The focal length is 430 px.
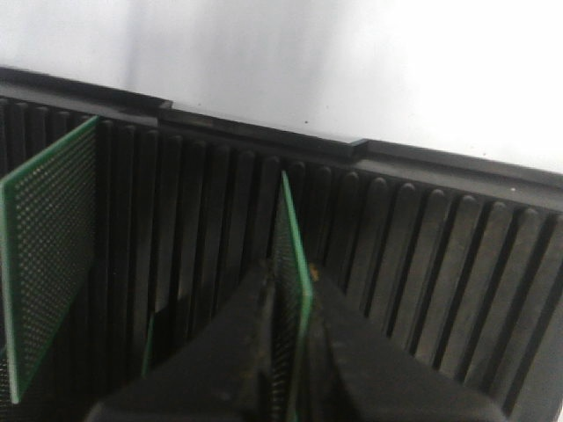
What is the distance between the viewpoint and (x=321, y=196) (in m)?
0.152

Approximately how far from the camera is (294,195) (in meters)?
0.154

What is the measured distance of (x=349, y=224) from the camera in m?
0.152

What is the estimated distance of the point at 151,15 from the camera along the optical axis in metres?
0.190

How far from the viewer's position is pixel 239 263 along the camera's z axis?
0.165 meters

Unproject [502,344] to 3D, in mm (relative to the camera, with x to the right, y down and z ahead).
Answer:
(76, 53, 150)

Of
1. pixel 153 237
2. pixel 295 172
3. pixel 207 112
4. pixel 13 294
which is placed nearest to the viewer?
pixel 13 294

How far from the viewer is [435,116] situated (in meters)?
0.172

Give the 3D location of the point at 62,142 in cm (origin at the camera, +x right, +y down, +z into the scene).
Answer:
(-6.8, -1.5, 13.5)

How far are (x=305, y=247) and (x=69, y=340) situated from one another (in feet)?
0.382

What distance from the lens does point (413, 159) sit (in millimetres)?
174

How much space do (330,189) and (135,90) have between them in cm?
10.6

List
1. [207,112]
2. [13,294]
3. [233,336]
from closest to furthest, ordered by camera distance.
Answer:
[233,336] < [13,294] < [207,112]

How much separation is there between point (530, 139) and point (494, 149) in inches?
0.50

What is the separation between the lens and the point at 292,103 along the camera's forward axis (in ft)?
0.601

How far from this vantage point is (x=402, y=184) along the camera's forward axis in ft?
0.478

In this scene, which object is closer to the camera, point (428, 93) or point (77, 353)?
point (428, 93)

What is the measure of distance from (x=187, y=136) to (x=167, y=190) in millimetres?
22

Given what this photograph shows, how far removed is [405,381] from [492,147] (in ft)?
0.432

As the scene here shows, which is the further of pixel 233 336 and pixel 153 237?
pixel 153 237

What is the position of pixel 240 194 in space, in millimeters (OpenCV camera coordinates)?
(-15, 1, 158)

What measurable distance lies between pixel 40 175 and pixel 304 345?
8.4cm

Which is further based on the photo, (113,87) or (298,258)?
(113,87)
